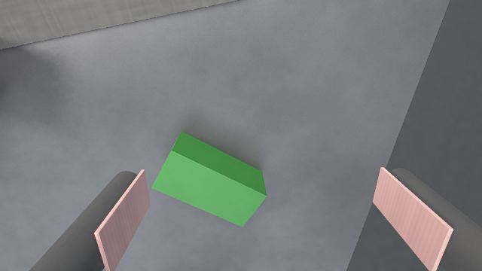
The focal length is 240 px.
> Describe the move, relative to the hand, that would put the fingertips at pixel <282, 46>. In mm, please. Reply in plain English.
The gripper-frame move from the fingertips to pixel <282, 46> is 18 mm to the right, 59 mm up and 78 mm forward.
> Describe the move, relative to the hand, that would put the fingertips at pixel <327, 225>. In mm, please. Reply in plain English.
The gripper-frame move from the fingertips to pixel <327, 225> is 74 mm to the right, 104 mm down and 87 mm forward.
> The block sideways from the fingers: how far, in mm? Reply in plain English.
To line the gripper up with the block, it needs to move 31 mm to the left.
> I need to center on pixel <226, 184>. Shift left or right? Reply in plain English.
With the gripper as reference, pixel <226, 184> sits to the left.
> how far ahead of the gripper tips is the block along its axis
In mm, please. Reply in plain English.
Depth-wise, along the approach, the block lies in front of the fingers by 49 mm.
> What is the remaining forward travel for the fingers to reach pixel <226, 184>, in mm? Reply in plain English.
Along the tool axis, pixel <226, 184> sits beyond the tool tip by 50 mm.
